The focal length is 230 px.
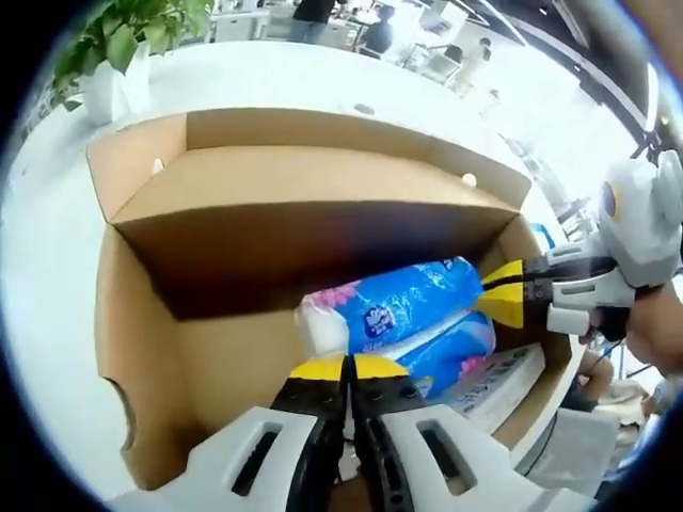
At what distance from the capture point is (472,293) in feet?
0.48

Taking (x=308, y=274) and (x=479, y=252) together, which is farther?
(x=479, y=252)

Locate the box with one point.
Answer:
[149, 309]

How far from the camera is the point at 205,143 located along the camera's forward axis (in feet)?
0.54

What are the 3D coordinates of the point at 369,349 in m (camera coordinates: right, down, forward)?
(0.011, 0.051, 0.113)

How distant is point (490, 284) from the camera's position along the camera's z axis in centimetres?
15.3

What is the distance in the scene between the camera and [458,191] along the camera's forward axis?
0.16 m

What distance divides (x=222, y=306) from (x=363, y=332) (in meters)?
0.10

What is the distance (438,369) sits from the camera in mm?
116

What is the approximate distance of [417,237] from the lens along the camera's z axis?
14.4 centimetres

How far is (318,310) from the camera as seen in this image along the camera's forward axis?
0.13m

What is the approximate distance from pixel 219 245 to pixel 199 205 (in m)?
0.03

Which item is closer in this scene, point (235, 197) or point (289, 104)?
point (235, 197)

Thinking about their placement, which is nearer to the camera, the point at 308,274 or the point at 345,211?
the point at 345,211

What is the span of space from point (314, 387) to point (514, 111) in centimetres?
476.6

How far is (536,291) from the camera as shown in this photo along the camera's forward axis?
0.11 metres

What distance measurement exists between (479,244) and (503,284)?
0.06 metres

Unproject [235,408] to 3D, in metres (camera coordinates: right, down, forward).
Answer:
(-0.074, 0.100, 0.106)
